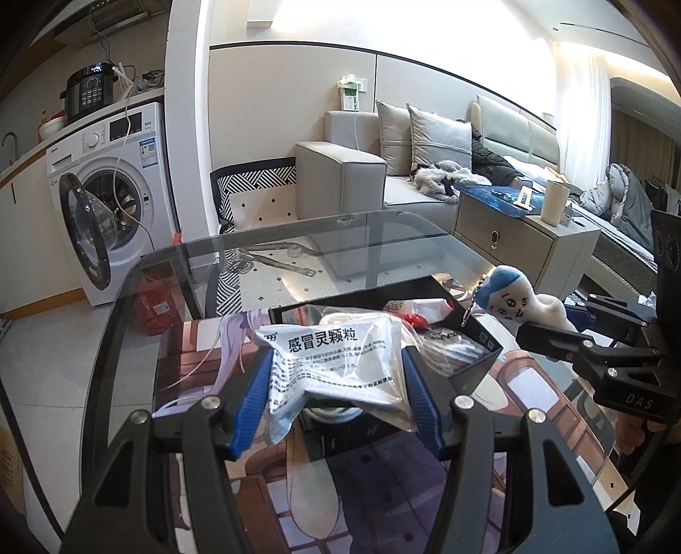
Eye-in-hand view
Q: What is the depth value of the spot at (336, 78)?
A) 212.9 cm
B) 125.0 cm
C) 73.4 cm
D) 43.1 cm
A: B
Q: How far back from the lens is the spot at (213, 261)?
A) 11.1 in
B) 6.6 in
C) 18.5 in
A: C
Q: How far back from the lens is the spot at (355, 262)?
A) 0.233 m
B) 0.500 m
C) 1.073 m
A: B
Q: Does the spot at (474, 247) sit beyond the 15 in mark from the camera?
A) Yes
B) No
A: A
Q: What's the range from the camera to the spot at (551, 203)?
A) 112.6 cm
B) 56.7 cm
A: B
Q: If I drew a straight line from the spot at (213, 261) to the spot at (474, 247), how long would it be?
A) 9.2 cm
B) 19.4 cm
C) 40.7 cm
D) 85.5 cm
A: D
